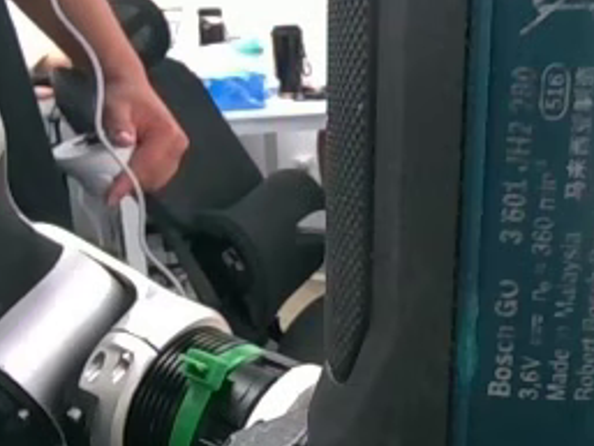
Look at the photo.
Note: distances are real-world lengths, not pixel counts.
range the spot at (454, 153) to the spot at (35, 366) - 240 millimeters.
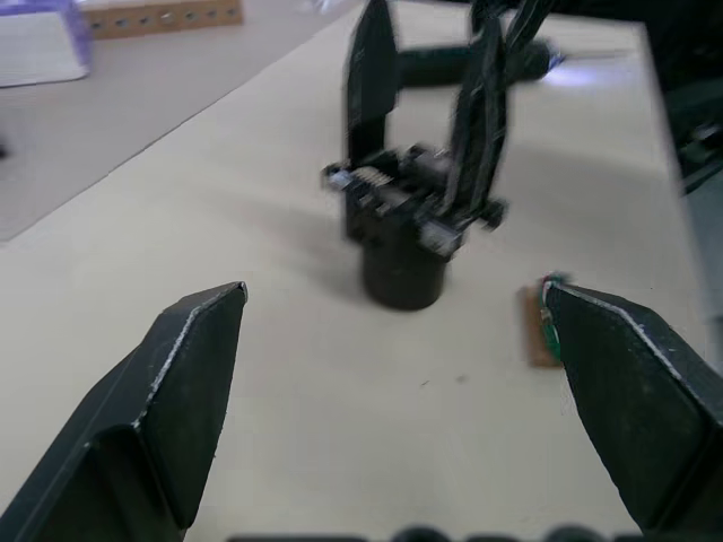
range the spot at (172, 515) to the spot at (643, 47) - 652 millimeters.
